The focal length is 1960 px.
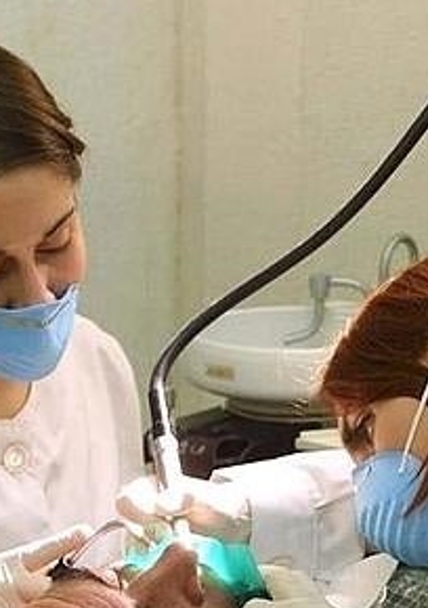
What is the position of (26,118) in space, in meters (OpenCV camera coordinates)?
(-0.17, -0.17, 1.83)

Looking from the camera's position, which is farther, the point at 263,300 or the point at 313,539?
the point at 263,300

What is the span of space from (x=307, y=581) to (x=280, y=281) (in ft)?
4.98

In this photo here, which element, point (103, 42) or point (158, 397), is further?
point (103, 42)

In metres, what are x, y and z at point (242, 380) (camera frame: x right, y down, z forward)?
(0.04, 0.10, 2.48)

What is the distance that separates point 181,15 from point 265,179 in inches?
11.0

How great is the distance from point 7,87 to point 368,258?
1345 mm

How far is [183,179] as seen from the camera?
120 inches

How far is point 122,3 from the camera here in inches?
114

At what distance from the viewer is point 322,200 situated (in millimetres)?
3074

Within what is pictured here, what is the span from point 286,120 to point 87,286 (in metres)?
0.41

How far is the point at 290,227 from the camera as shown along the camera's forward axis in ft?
10.1

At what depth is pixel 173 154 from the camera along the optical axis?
303 cm

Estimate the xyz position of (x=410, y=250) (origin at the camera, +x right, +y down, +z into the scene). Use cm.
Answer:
(29, -8, 285)

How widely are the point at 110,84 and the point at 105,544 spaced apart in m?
1.25

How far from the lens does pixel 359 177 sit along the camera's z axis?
3070 mm

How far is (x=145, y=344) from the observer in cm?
303

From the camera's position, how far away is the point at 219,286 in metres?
3.07

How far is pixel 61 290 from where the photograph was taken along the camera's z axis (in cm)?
186

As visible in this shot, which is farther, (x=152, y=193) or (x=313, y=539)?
(x=152, y=193)

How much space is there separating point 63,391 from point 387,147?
1.22 metres
